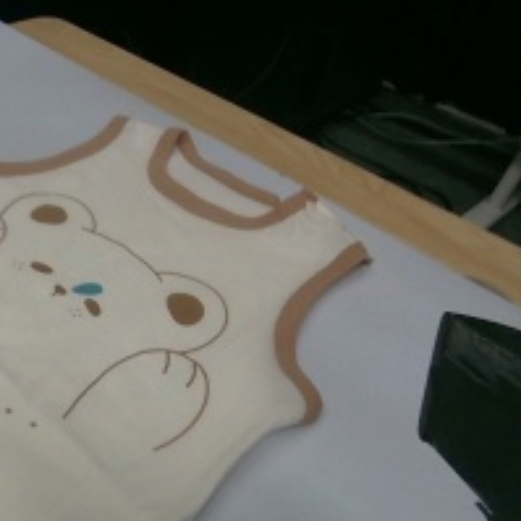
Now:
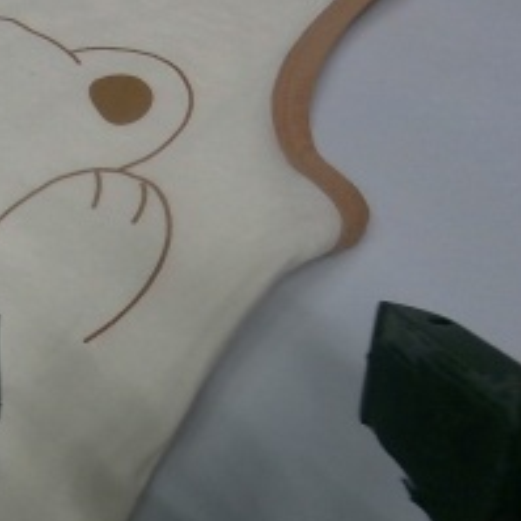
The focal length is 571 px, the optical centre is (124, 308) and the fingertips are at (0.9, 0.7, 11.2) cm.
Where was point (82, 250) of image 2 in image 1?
[155, 397]
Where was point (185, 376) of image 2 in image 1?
[209, 479]
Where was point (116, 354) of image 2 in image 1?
[171, 460]
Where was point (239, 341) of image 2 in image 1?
[240, 465]
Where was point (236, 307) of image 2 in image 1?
[241, 446]
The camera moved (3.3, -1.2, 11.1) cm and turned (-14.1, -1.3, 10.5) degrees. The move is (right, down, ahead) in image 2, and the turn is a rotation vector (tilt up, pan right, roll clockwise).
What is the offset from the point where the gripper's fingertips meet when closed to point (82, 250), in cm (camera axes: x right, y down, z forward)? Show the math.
Same point in image 1: (155, 397)
Lens distortion: small
With the camera's turn undone = (155, 397) rotated by (14.1, 1.3, -10.5) degrees = (171, 248)
Disparity in x = 171 − 82 = 89 px
Pixels from centre = 171 − 124 = 47 px
Depth = (focal length × move right − pixels from centre × move ahead) / disparity = (571 × 3.3 − 47 × 11.1) / 89 = (1884.3 − 521.7) / 89 = 1362.6 / 89 = 15.3 cm
Right of the camera = (x − centre x) × depth / focal length = (82 − 124) × 15.3 / 571 = -1.1 cm
Down from the camera = (y − centre y) × depth / focal length = (250 − 308) × 15.3 / 571 = -1.6 cm
From the fingertips = (right, down, depth) − fingertips = (-1.1, -1.6, 15.3) − (0.9, 0.7, 11.2) = (-2.0, -2.3, 4.1) cm
Would closing now pinch that exact spot? no
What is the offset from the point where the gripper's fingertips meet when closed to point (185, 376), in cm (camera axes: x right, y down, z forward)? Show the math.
Same point in image 1: (209, 479)
Lens distortion: small
With the camera's turn undone = (209, 479) rotated by (14.1, 1.3, -10.5) degrees = (235, 316)
Disparity in y = 316 − 376 = -60 px
Pixels from centre = 316 − 308 = 8 px
Depth = (focal length × move down − pixels from centre × move ahead) / disparity = (571 × (-1.2) − 8 × 11.1) / (-60) = (-685.2 − 88.8) / (-60) = -774 / (-60) = 12.9 cm
Right of the camera = (x − centre x) × depth / focal length = (185 − 124) × 12.9 / 571 = 1.4 cm
Down from the camera = (y − centre y) × depth / focal length = (376 − 308) × 12.9 / 571 = 1.5 cm
From the fingertips = (right, down, depth) − fingertips = (1.4, 1.5, 12.9) − (0.9, 0.7, 11.2) = (0.5, 0.8, 1.7) cm
Would closing now pinch that exact spot? maybe
